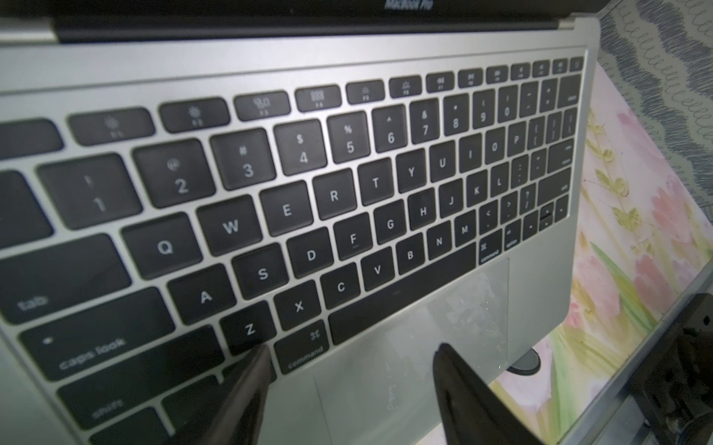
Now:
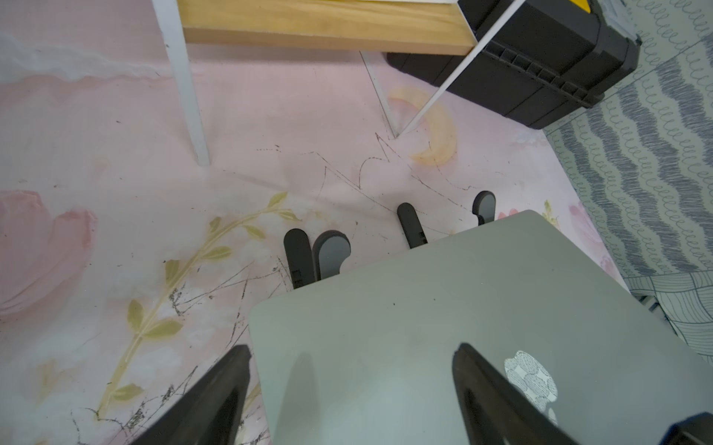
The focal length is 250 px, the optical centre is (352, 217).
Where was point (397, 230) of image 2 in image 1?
hidden
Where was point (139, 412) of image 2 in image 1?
out of view
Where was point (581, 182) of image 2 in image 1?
[622, 90]
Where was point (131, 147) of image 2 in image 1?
out of view
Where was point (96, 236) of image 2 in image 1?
out of view
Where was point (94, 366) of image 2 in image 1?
out of view
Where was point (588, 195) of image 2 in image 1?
[632, 105]
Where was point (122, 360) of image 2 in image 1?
out of view
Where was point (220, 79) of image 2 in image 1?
out of view
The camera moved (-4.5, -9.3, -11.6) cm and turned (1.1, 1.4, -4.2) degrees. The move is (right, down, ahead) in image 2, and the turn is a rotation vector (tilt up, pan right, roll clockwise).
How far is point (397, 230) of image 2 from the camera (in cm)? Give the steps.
In image 1: hidden, so can't triangulate
Depth ≈ 35.1 cm
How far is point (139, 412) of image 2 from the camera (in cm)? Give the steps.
In image 1: out of view, so can't triangulate
Depth ≈ 21.2 cm
